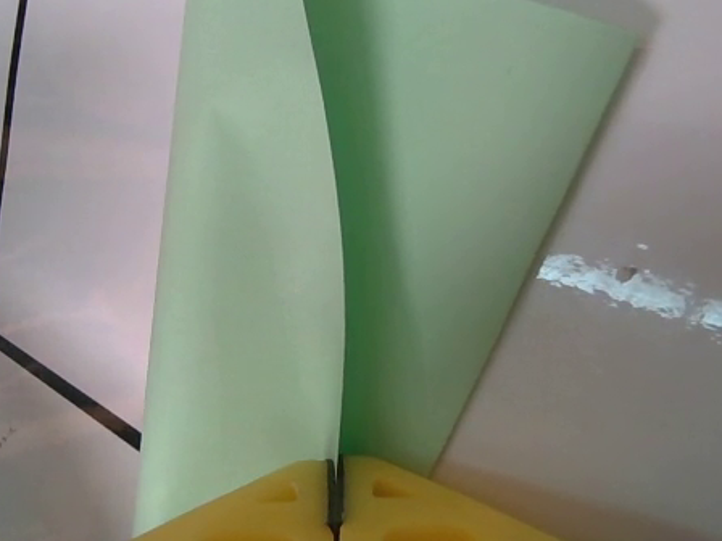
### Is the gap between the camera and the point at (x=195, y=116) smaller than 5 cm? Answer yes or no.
no

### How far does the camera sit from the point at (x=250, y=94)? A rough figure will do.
roughly 9 cm

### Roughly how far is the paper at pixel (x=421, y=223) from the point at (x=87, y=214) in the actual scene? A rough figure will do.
roughly 8 cm

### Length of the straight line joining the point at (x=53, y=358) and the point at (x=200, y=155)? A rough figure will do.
roughly 7 cm

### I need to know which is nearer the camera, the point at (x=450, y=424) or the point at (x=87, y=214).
the point at (x=450, y=424)

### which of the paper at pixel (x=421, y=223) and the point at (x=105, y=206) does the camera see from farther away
the point at (x=105, y=206)

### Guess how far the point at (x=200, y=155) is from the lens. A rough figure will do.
roughly 10 cm

